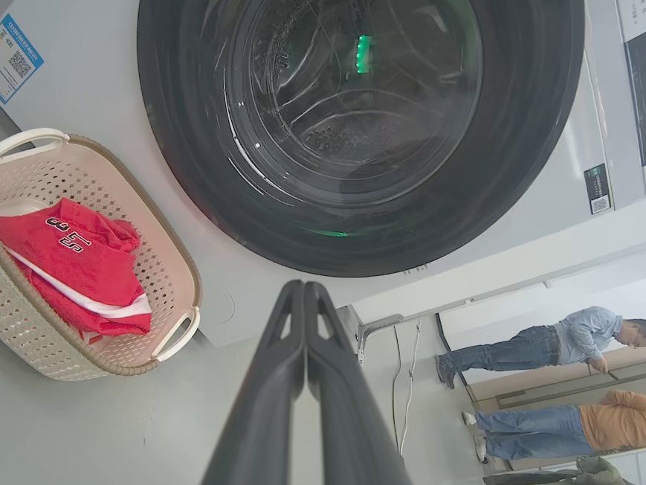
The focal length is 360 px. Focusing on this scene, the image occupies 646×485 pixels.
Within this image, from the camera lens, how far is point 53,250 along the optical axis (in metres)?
0.375

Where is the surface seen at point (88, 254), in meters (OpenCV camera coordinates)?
(-0.273, 0.013, 0.399)

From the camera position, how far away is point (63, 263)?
0.382 m

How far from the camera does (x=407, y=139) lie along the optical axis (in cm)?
47.7

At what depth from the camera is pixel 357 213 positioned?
48.0 centimetres

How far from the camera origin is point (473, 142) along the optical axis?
438 mm

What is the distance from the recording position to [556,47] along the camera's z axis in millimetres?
377

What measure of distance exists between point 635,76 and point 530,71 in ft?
0.414

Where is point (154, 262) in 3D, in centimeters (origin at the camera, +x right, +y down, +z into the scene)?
(-24.1, 2.8, 50.2)

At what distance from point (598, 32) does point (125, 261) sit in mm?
596

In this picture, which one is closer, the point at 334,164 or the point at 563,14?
the point at 563,14

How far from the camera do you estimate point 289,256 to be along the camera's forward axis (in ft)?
1.632

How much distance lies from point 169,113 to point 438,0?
1.097 ft

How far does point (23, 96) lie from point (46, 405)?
1.325ft

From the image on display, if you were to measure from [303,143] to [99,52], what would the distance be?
279 millimetres

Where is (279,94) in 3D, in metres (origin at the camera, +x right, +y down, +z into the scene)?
(-0.055, -0.190, 0.461)

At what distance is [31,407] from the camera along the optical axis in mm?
375

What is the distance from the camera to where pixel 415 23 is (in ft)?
1.393

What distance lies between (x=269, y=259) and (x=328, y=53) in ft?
0.916
